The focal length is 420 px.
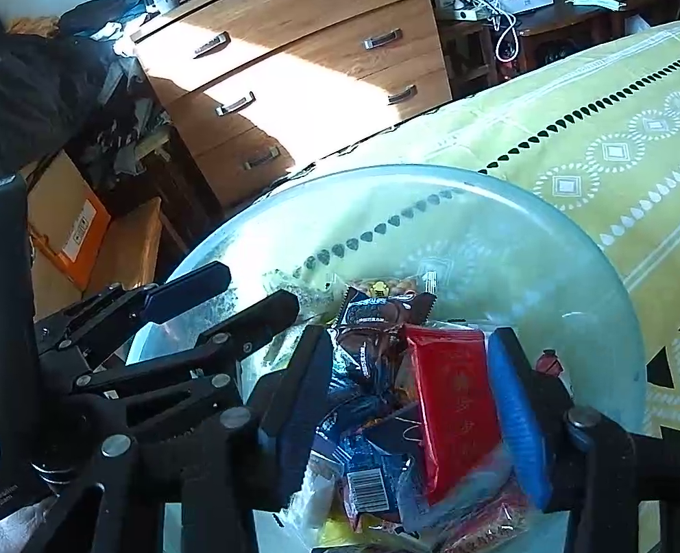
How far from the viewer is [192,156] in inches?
41.05

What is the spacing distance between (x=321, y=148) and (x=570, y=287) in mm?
994

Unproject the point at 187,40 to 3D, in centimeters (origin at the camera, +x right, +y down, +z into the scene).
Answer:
(-38.5, -53.7, 83.7)

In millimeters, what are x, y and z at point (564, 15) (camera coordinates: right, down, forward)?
(694, -830, 1009)

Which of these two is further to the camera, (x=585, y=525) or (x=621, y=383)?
(x=621, y=383)

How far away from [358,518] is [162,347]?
0.185 metres

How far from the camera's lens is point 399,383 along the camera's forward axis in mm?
284

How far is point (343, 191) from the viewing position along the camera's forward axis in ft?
1.198

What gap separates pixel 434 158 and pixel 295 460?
1.613 feet

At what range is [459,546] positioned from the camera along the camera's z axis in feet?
0.662

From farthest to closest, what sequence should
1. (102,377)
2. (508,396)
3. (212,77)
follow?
1. (212,77)
2. (102,377)
3. (508,396)

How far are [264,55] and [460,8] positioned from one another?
617mm

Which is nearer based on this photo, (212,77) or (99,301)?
(99,301)

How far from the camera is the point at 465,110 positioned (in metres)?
0.568

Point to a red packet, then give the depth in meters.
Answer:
(455, 405), 0.236 meters

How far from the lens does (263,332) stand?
17.6cm

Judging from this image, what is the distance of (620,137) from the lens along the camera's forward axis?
0.436 m

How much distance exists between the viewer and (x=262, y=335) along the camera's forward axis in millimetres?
175
